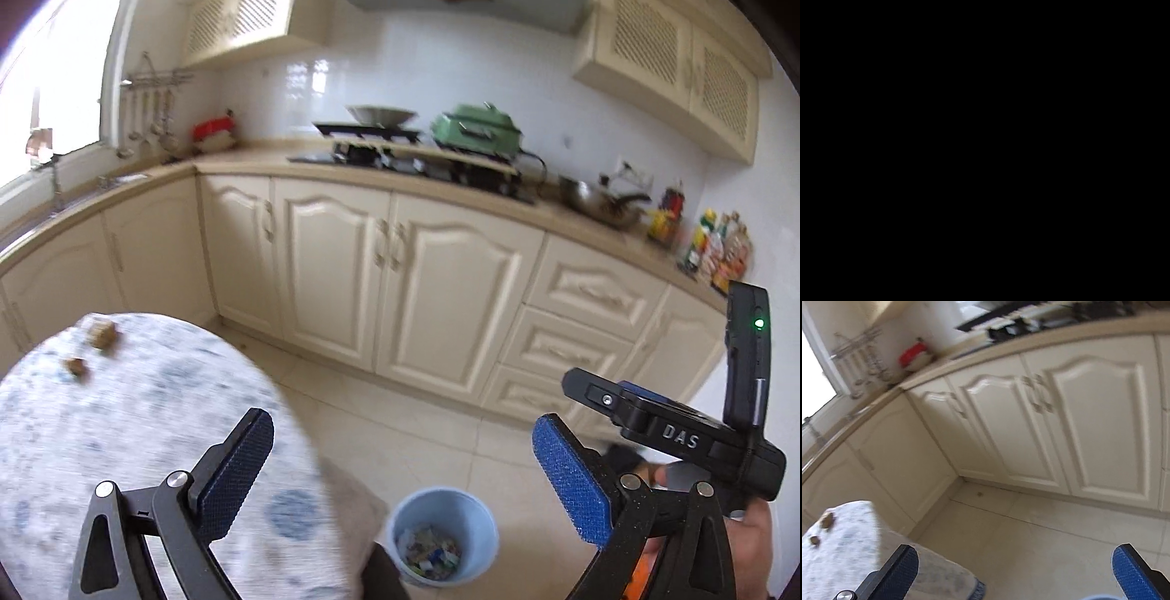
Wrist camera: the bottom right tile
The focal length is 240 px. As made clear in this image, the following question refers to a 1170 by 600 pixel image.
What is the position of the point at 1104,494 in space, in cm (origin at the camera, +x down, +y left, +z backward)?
(17.4, -49.1, -88.0)

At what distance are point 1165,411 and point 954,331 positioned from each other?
4.765ft

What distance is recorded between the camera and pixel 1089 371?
0.600 metres

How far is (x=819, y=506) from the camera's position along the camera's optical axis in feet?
3.115

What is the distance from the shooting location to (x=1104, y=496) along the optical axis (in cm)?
89.0

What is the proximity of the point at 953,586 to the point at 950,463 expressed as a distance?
114.0 cm

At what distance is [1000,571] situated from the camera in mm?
945

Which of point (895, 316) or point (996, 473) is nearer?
point (996, 473)

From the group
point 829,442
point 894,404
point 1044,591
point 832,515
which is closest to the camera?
point 832,515

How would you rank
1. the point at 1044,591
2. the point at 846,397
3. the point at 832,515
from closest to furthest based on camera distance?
the point at 832,515, the point at 1044,591, the point at 846,397

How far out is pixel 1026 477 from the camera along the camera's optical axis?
1150mm

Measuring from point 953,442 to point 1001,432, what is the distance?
39.9cm

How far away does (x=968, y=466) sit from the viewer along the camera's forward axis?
4.641 ft

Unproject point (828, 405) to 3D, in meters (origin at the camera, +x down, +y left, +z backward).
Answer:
(-0.378, 1.206, -1.488)

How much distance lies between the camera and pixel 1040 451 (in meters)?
0.964

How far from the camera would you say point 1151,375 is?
481mm

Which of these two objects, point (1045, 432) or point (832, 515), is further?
point (1045, 432)

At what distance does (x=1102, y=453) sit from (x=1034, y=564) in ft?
1.790

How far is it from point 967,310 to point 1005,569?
1518 mm

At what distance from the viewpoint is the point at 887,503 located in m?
1.231

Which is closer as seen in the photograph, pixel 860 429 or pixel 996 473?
pixel 860 429

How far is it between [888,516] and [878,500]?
11.7cm

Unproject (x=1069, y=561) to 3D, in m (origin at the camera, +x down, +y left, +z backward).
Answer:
(0.453, -0.333, -0.840)
